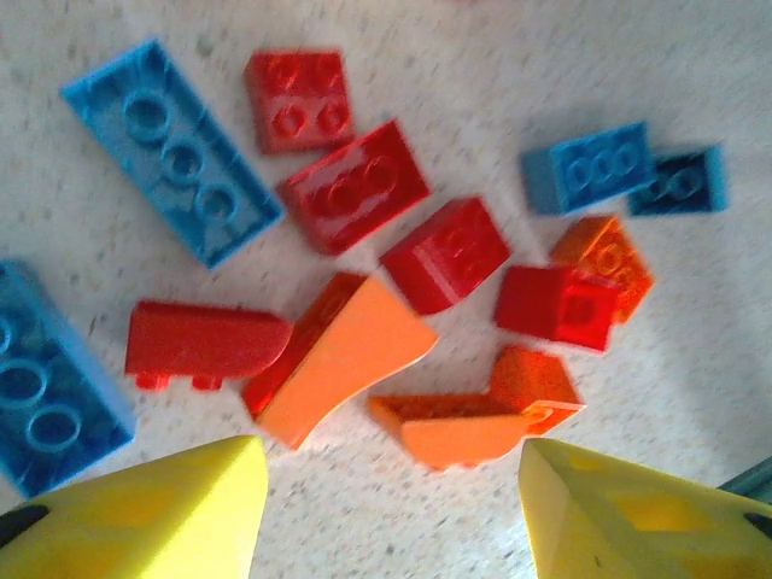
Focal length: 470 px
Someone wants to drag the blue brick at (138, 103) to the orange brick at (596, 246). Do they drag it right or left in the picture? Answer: Right.
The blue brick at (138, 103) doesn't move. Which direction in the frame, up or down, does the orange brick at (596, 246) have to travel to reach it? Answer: Up.
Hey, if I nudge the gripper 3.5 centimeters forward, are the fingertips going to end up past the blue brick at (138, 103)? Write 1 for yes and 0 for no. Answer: 0
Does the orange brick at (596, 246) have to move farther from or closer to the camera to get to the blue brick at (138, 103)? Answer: Closer.
